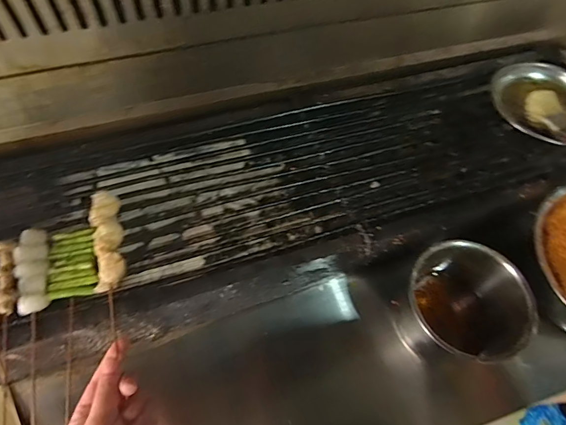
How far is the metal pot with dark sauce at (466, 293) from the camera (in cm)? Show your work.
Opposite edges: (395, 322), (539, 322)
Physical size ≈ 20.1 cm
Apparent size = 539 - 395 = 144 px
Focal length ≈ 390 px
Distance from the camera = focal length × physical size / apparent size = 390 × 20.1 / 144 = 54.4 cm
